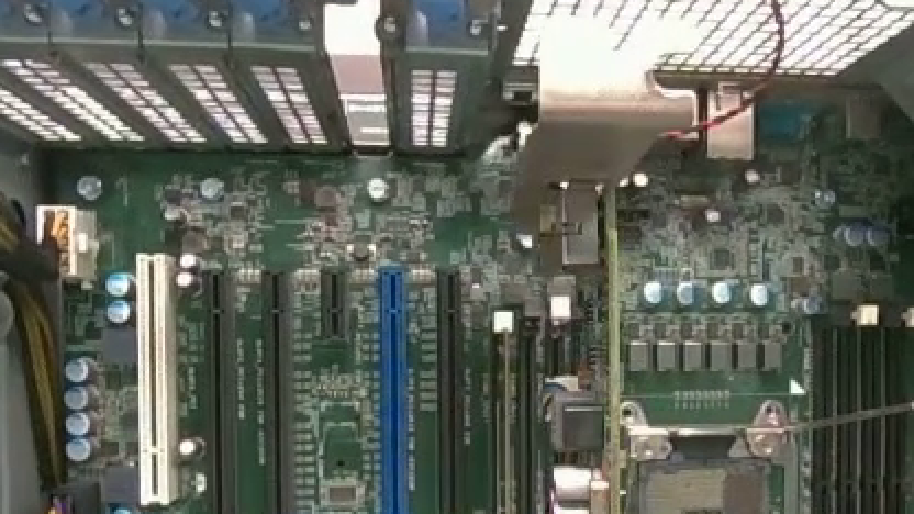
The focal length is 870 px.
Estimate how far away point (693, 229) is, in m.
0.33
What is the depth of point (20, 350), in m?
0.28
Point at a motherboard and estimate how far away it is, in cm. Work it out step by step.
Pixel: (335, 378)
Edge pixels: (72, 472), (798, 427)
Size in the image = √((798 - 72)² + (472 - 427)²) = 727 px
True size ≈ 26.5 cm
Depth = focal length · true size / size in the image = 870 · 26.5 / 727 = 31.7 cm
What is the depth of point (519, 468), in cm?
31.8
